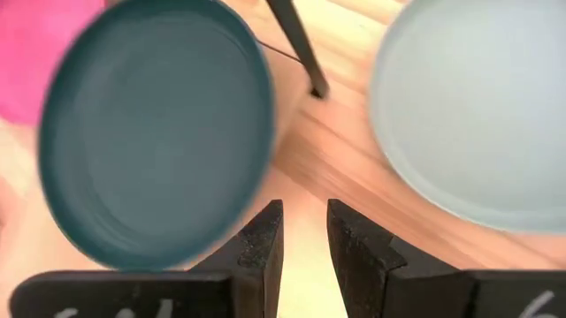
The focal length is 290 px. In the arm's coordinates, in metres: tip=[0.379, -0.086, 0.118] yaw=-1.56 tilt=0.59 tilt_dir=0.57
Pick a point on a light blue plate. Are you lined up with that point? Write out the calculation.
Light blue plate: at (478, 106)
Spot straight below the gripper: (348, 203)
Error right in the picture: about 0.097 m
Error up in the picture: about 0.072 m
Picture right, in the arm's axes = (cos(yaw), sin(yaw)) = (cos(-1.56), sin(-1.56)) = (0.011, -1.000)
Picture up, in the arm's axes = (-sin(yaw), cos(yaw)) = (1.000, 0.011)
Move = error right * picture right + error up * picture up = 0.097 * (0.011, -1.000) + 0.072 * (1.000, 0.011) = (0.073, -0.096) m
Target = tip + move = (0.379, -0.086) + (0.073, -0.096) = (0.452, -0.182) m
Distance to move = sqrt(0.073^2 + (-0.096)^2) = 0.121 m
Lined up (within 0.02 m)? 0.121 >= 0.02, so no
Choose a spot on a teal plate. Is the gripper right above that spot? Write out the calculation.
Teal plate: at (155, 132)
Spot straight below the gripper: (348, 203)
Error right in the picture: about -0.128 m
Error up in the picture: about 0.051 m
Picture right, in the arm's axes = (cos(yaw), sin(yaw)) = (cos(-1.56), sin(-1.56)) = (0.011, -1.000)
Picture up, in the arm's axes = (-sin(yaw), cos(yaw)) = (1.000, 0.011)
Move = error right * picture right + error up * picture up = -0.128 * (0.011, -1.000) + 0.051 * (1.000, 0.011) = (0.050, 0.129) m
Target = tip + move = (0.379, -0.086) + (0.050, 0.129) = (0.429, 0.043) m
Distance to move = sqrt(0.050^2 + 0.129^2) = 0.138 m
Lined up (within 0.02 m)? 0.138 >= 0.02, so no
